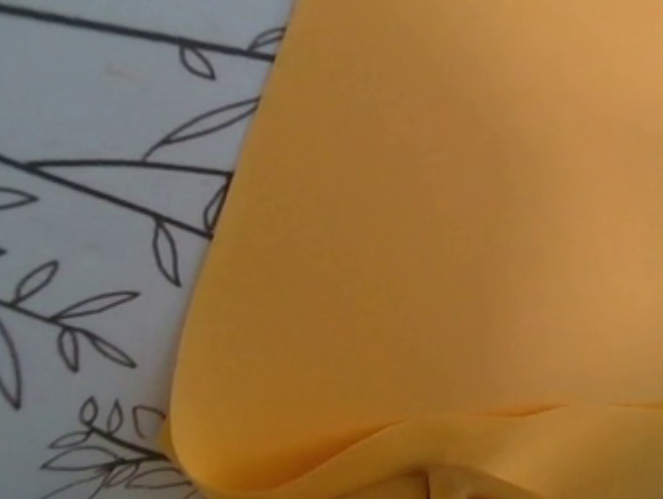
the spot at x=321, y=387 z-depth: 7.6 cm
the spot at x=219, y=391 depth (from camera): 7.0 cm
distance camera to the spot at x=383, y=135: 6.4 cm
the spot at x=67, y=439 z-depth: 6.4 cm
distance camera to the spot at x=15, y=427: 6.1 cm
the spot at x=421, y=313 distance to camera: 7.8 cm
